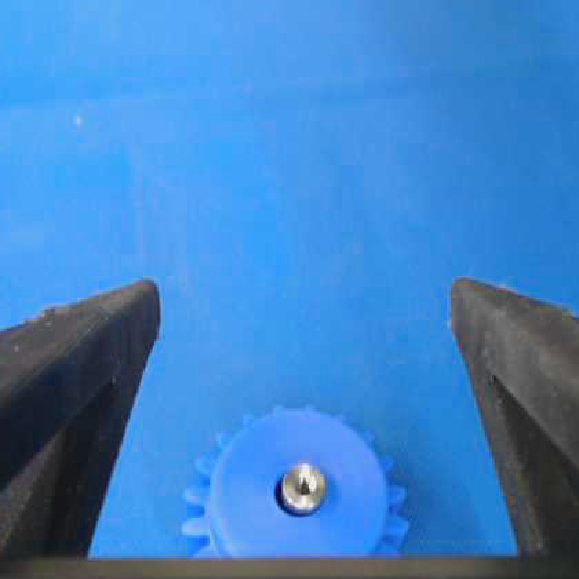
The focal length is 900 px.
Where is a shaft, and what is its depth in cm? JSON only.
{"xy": [302, 488], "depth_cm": 23.9}
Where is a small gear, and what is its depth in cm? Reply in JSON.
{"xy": [241, 488], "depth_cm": 23.9}
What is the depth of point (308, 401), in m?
0.300
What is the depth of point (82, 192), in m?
0.345
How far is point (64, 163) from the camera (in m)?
0.352
